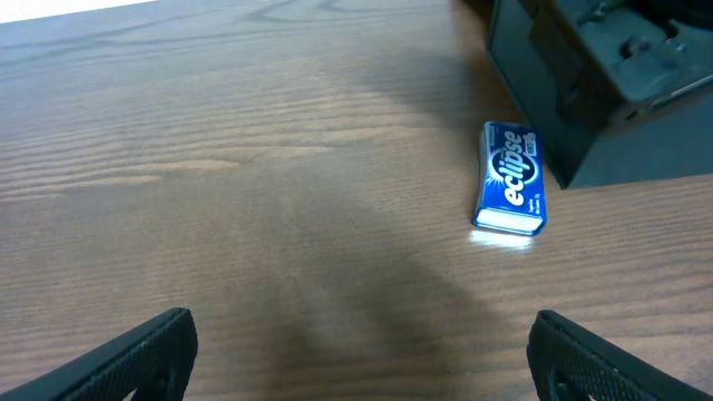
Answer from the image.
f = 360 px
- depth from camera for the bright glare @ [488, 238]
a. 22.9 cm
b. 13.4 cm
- a
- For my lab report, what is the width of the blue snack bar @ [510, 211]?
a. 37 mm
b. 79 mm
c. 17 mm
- a
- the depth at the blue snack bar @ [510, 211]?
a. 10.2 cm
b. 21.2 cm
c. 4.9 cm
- b
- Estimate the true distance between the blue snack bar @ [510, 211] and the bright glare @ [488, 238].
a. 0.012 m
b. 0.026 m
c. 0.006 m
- b
